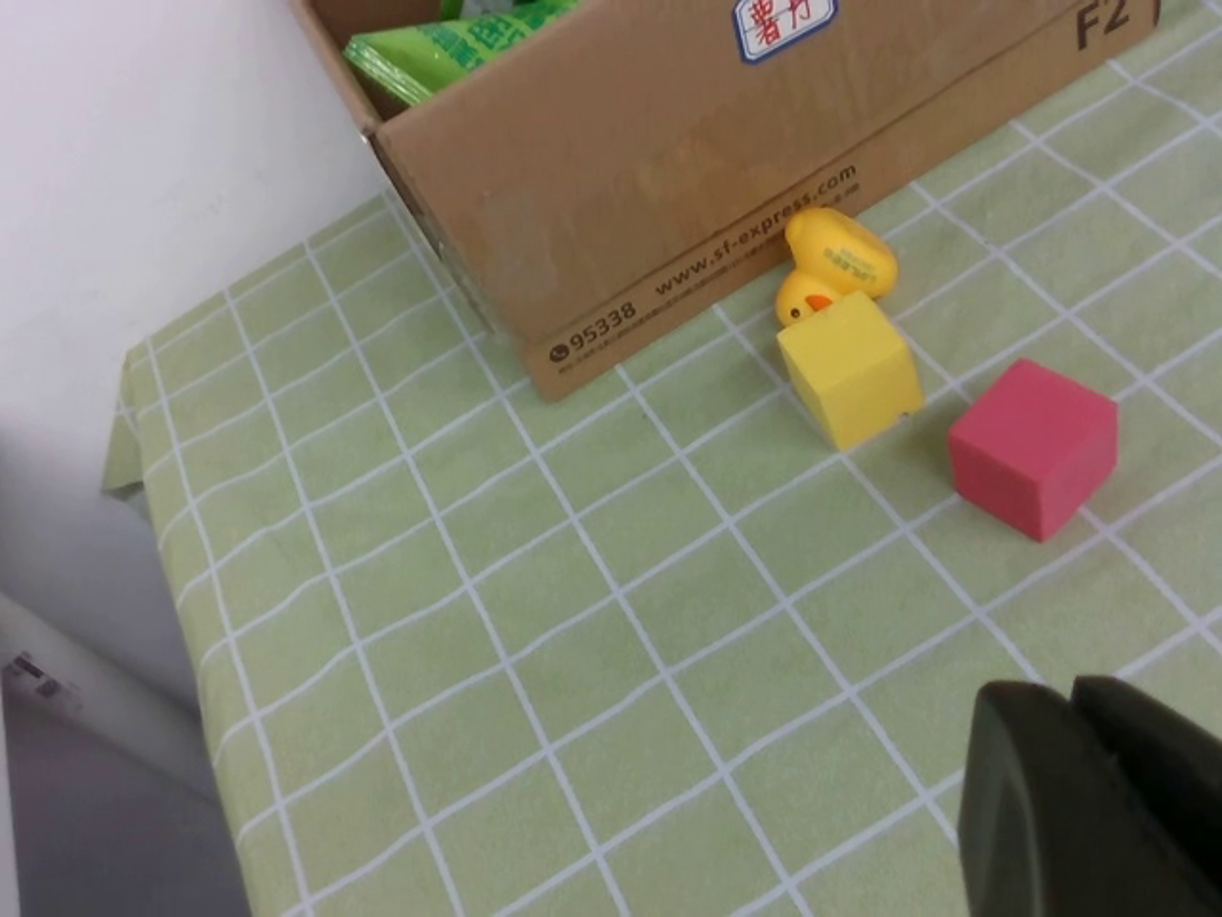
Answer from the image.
<question>Not the length, the width: how wide is the red block located at (1033, 447)?
(A) 7.6 cm
(B) 5.0 cm</question>
<answer>B</answer>
<question>Determine the physical width of the yellow block located at (850, 363).
(A) 0.9 cm
(B) 2.6 cm
(C) 4.3 cm
(D) 1.6 cm</question>
<answer>C</answer>
